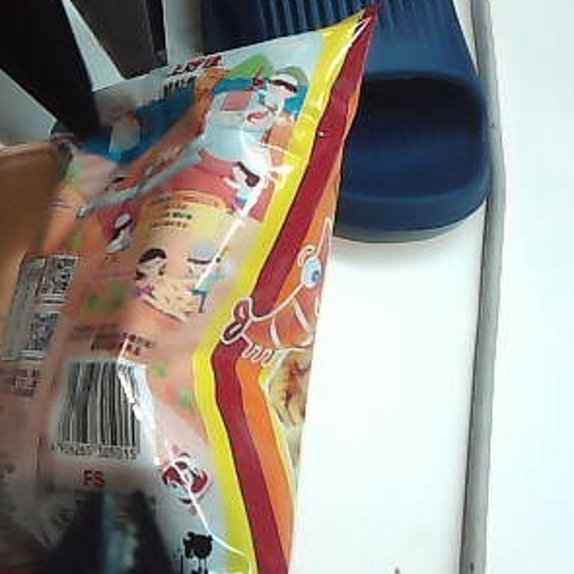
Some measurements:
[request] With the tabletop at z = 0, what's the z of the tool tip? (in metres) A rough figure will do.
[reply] Approx. 0.23 meters
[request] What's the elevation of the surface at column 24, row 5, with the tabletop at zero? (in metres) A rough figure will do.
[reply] Approx. 0.12 meters
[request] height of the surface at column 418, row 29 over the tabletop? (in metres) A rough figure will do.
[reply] Approx. 0.05 meters
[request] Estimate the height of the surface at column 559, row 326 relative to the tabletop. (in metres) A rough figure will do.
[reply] Approx. 0.00 meters
